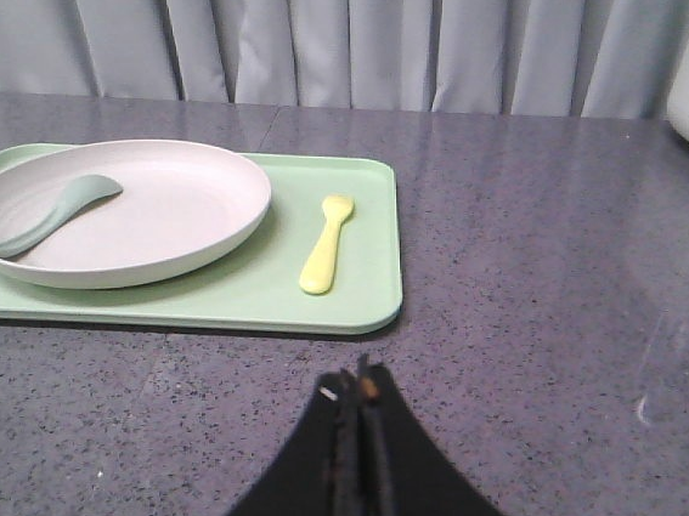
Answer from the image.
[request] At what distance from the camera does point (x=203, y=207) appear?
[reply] 51.1 cm
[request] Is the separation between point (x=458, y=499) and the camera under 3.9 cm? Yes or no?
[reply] no
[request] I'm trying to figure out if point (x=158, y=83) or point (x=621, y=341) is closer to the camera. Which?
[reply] point (x=621, y=341)
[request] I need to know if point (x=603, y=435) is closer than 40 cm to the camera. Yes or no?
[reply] yes
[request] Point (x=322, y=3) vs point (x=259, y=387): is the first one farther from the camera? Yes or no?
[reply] yes
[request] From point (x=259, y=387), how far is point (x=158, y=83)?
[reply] 56.0 cm
